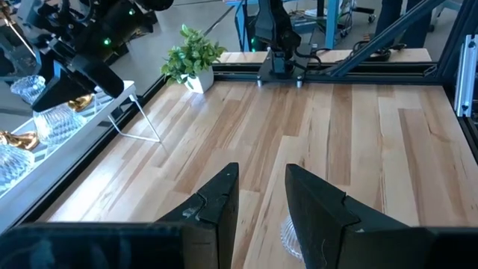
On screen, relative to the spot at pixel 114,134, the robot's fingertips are lower.
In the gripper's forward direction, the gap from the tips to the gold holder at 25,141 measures 9.6 in.
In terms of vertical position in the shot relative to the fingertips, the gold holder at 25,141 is further up.
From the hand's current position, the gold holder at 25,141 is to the left.
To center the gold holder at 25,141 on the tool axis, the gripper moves 13.4 in to the left and 3.0 in down.
